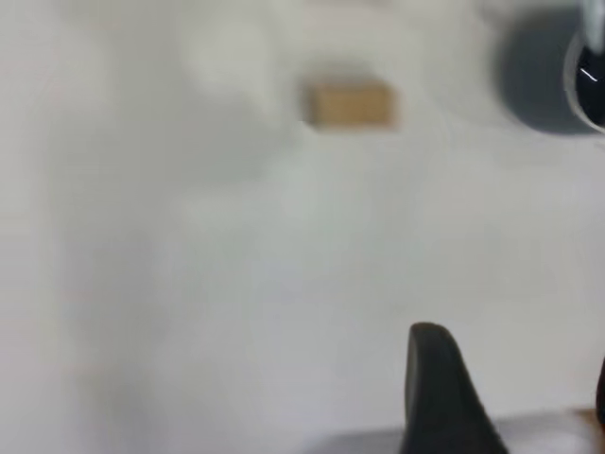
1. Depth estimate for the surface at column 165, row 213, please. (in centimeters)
44 centimeters
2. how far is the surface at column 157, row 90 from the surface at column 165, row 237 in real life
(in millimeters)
109 millimeters
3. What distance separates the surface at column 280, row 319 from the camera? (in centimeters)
48 centimeters
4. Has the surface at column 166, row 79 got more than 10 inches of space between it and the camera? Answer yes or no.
yes
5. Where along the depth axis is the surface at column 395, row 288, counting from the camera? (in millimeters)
490 millimeters
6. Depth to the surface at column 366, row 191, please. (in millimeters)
463 millimeters
